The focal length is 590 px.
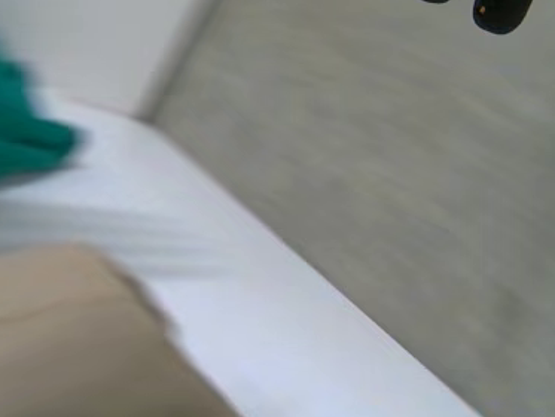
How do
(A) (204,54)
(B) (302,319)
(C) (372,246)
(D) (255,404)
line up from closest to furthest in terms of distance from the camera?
(D) (255,404) < (B) (302,319) < (C) (372,246) < (A) (204,54)

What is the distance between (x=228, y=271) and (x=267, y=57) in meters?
0.37

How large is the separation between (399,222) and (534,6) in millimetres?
278

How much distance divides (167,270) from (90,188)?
0.13 meters

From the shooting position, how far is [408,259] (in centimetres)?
68.0

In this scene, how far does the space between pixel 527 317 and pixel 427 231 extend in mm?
134

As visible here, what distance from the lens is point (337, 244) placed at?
2.406 ft

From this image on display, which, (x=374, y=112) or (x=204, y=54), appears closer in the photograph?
(x=374, y=112)

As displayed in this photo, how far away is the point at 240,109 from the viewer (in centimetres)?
84.0

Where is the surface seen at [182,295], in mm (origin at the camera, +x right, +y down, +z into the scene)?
(-78, 70, 480)

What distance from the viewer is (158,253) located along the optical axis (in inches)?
20.62

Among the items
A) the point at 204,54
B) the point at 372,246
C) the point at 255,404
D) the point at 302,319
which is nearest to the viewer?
the point at 255,404

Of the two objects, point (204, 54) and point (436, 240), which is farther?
point (204, 54)

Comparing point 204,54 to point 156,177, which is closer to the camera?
point 156,177

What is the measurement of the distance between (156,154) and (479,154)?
41.2 centimetres

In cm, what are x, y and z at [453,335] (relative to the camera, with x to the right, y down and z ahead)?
(18.7, 13.5, 64.5)

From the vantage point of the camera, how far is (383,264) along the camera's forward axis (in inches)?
27.43

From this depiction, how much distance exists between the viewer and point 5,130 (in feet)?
1.54

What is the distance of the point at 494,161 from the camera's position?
2.086 ft

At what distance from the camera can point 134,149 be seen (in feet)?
2.48

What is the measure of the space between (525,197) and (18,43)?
24.38 inches

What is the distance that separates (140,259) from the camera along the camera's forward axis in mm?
491

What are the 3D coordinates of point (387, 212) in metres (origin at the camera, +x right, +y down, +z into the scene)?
(0.129, 0.004, 0.699)
